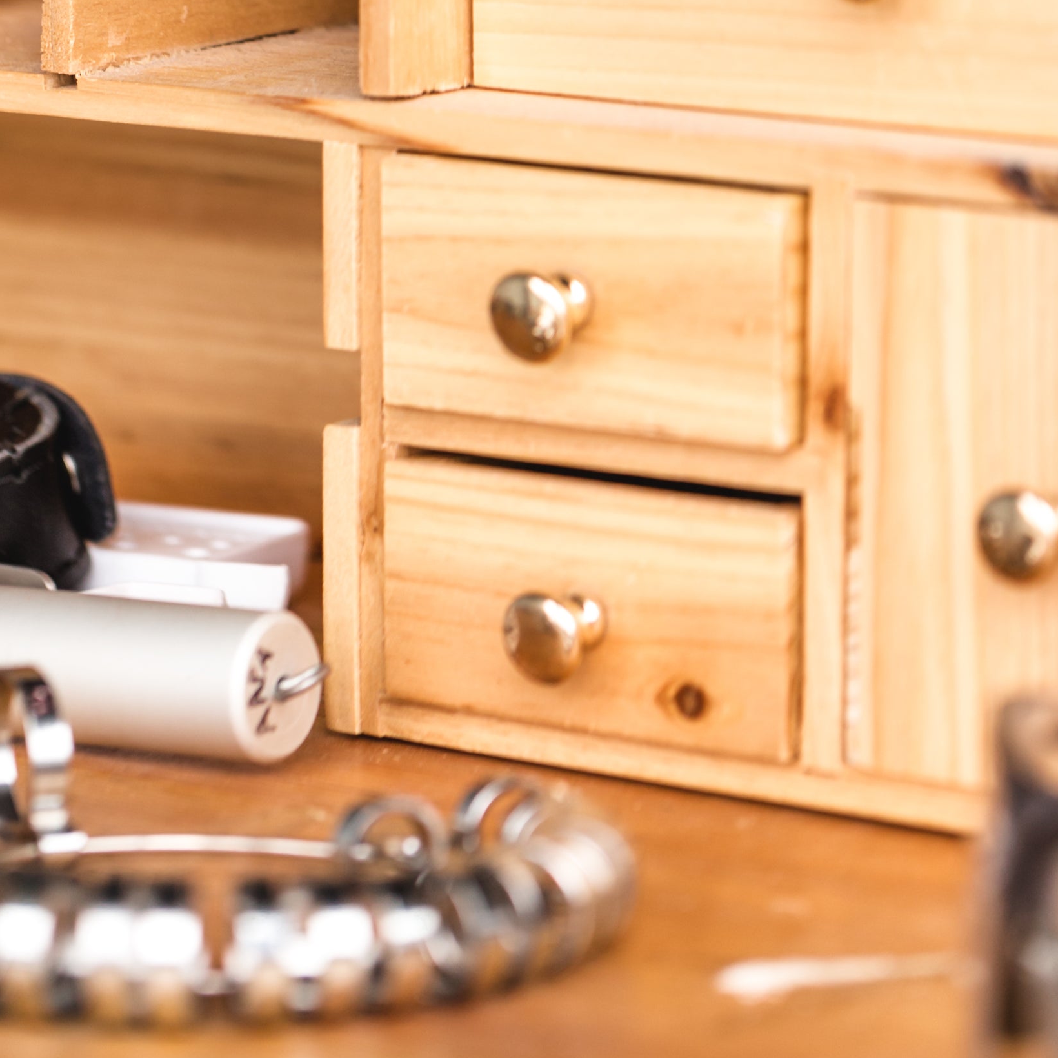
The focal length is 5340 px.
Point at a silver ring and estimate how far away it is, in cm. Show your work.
Pixel: (20, 757)
Endpoints: (12, 670), (28, 842)
Size in pixels = √((28 − 12)² + (842 − 670)²) = 173 px
Physical size ≈ 2.1 cm
Distance = focal length × physical size / size in pixels = 5340 × 2.1 / 173 = 64.8 cm
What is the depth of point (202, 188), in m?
0.85
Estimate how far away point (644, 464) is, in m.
0.68
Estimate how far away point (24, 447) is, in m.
0.75
